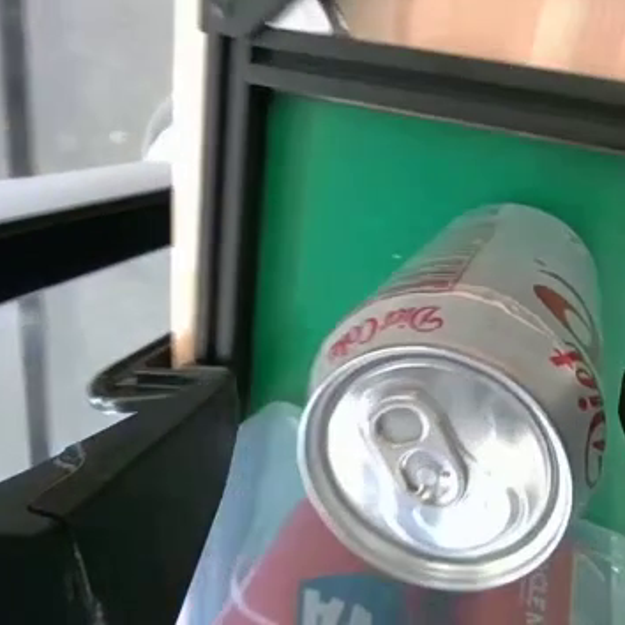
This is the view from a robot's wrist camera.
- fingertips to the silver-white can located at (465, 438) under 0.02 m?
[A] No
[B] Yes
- B
